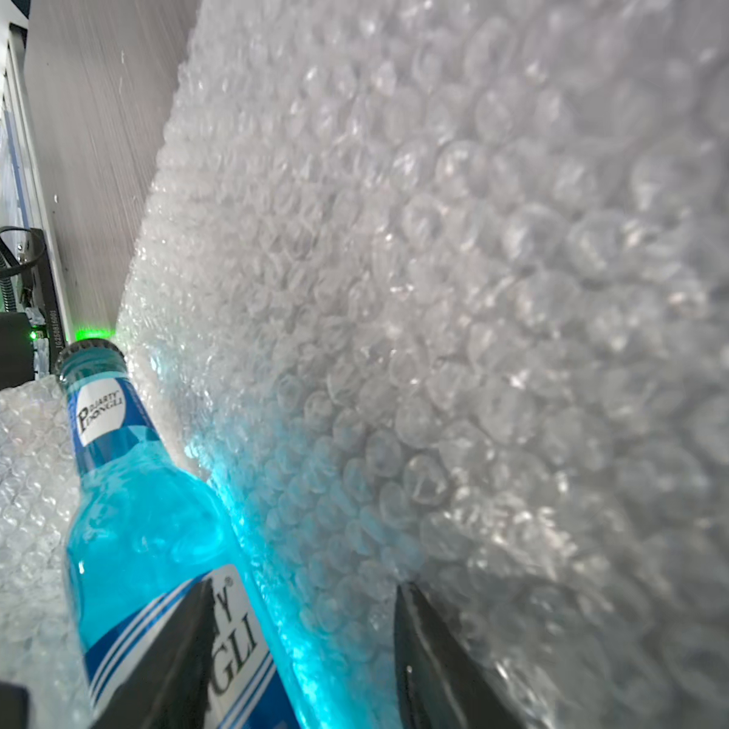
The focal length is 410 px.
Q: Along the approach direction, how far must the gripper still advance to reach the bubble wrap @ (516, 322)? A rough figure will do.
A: 6 mm forward.
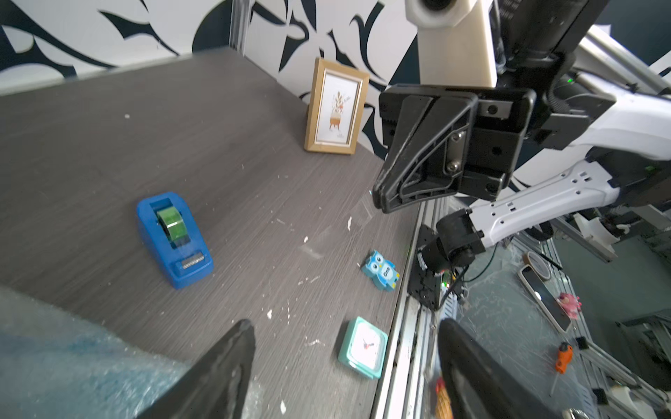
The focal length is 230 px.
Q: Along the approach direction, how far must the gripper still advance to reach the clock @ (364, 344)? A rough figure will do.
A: 165 mm forward.
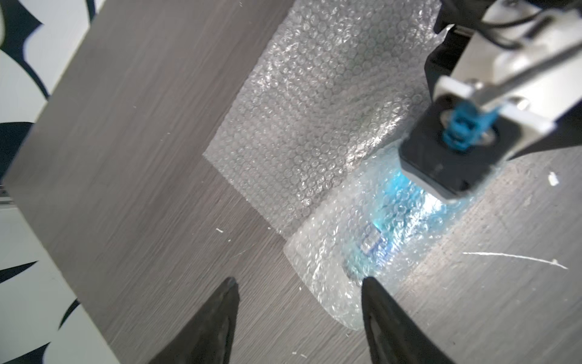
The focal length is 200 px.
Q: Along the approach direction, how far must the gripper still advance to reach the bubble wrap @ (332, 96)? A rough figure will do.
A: 177 mm forward.
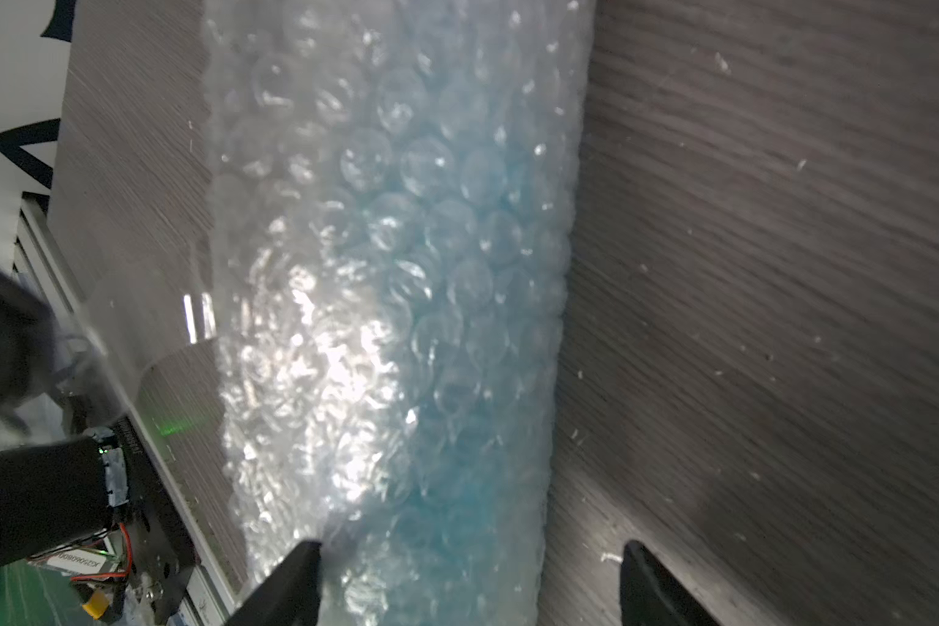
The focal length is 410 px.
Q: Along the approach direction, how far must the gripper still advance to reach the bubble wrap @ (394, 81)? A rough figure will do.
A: 17 mm forward.
